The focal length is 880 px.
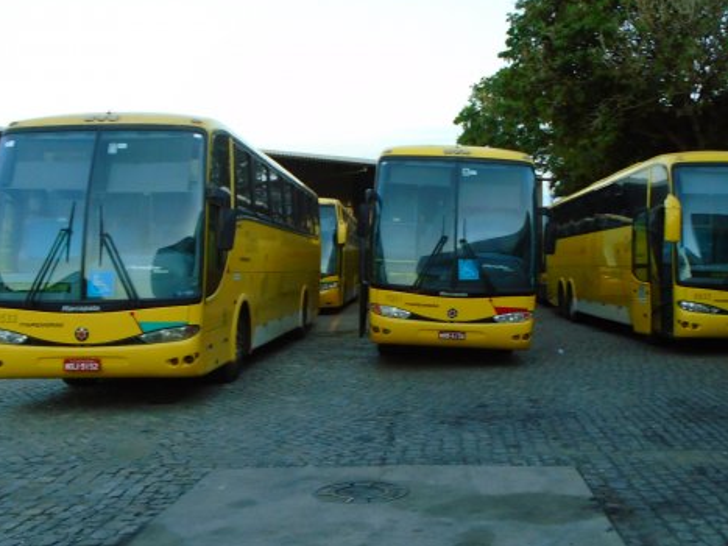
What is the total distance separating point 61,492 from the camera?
20.9 ft

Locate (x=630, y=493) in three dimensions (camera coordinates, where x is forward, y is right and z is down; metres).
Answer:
(5.94, 1.81, 1.50)

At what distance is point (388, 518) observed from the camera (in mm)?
5421

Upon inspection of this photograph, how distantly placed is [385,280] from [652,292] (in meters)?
5.30

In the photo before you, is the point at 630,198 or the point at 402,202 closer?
the point at 402,202

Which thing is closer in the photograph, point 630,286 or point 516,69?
point 630,286

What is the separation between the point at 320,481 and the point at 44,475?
218cm

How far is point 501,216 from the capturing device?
12.7 meters

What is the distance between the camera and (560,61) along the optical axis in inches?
935

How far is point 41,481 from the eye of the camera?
6.73m

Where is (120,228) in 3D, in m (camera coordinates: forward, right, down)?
(9.56, -2.58, -0.47)

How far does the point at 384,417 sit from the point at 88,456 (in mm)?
2882

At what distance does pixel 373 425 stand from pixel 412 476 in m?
2.11

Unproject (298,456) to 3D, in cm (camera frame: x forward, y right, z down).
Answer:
(728, -53, 149)

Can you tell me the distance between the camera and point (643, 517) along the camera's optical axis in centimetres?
539

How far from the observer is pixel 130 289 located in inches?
369

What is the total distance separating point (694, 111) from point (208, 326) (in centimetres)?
1722

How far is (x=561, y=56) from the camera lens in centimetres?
2375

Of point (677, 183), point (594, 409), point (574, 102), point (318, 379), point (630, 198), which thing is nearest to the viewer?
point (594, 409)

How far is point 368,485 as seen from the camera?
20.5ft

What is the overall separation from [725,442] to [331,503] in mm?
3760

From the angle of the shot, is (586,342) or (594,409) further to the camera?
(586,342)

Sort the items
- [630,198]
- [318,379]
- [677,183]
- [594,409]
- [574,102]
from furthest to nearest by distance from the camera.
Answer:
[574,102] > [630,198] > [677,183] > [318,379] > [594,409]
